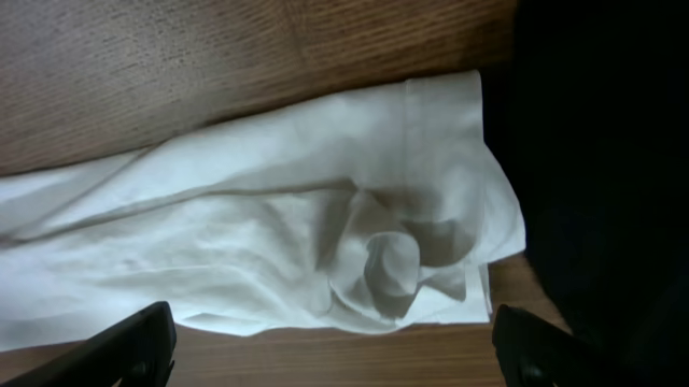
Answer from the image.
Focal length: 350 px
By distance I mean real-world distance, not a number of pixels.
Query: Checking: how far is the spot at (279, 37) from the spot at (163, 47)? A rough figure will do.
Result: It's about 2 inches.
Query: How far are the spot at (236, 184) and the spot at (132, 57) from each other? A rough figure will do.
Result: About 3 inches.
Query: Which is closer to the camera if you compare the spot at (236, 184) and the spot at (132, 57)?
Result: I'd say the spot at (132, 57).
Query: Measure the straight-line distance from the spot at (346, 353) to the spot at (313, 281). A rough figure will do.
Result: I'd say 3 inches.
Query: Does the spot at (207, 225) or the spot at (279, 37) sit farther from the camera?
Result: Looks like the spot at (207, 225).
